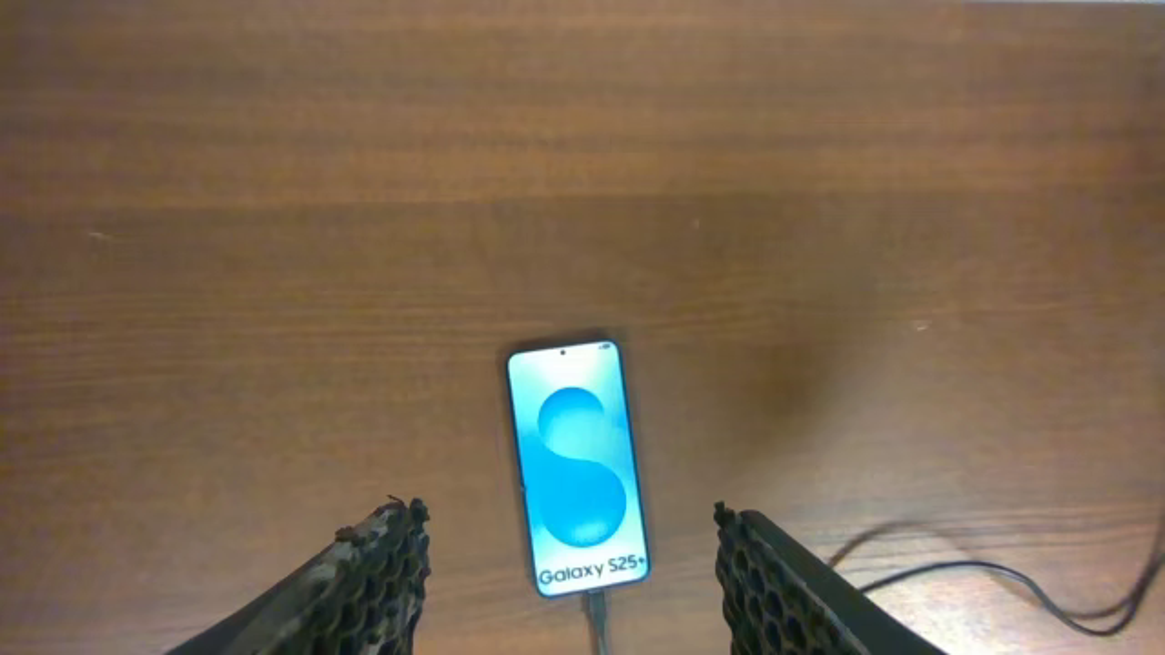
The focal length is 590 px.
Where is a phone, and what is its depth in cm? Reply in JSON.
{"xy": [568, 393], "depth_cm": 38.2}
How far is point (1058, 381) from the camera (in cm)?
44.3
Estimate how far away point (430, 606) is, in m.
0.37
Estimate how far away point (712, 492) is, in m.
0.40
